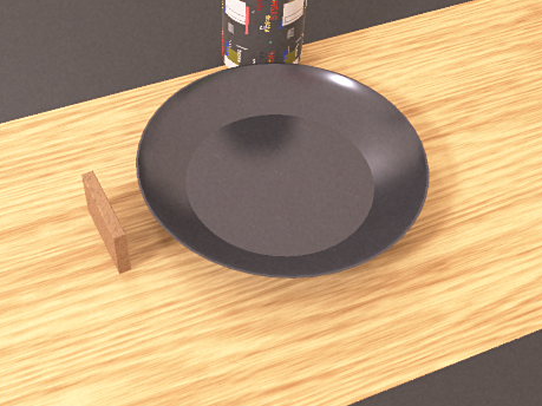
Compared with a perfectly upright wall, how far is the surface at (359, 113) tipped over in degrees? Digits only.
55
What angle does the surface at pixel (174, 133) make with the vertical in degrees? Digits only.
55
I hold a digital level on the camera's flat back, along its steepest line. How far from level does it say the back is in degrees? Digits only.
40
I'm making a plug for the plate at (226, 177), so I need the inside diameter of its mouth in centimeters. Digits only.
22
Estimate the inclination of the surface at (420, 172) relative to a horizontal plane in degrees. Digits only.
46
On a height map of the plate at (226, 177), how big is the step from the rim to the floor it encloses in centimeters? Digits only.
3
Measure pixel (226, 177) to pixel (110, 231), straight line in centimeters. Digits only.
12
